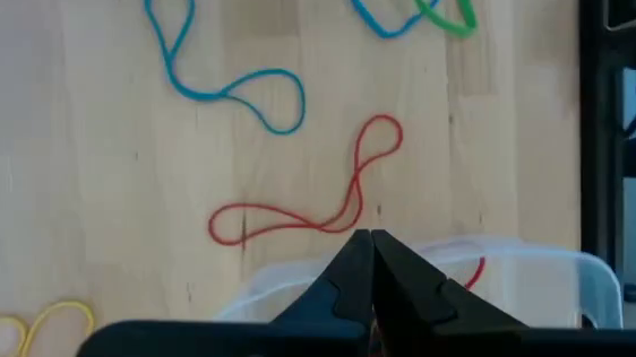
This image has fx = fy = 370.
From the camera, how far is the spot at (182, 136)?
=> ~22.8 cm
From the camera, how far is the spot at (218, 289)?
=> ~23.4 cm
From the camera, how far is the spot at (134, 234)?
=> ~22.9 cm
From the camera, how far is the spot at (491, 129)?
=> ~24.2 cm
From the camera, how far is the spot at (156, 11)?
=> ~22.4 cm
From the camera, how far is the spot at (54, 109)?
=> ~22.2 cm
